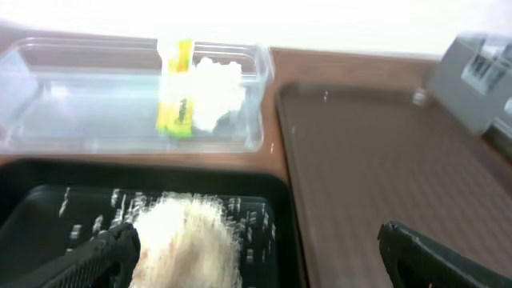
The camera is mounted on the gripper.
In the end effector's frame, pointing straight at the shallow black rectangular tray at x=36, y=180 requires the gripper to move down.
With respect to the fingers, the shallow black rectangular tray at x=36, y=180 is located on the left.
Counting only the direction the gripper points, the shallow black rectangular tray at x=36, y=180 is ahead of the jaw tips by 14.3cm.
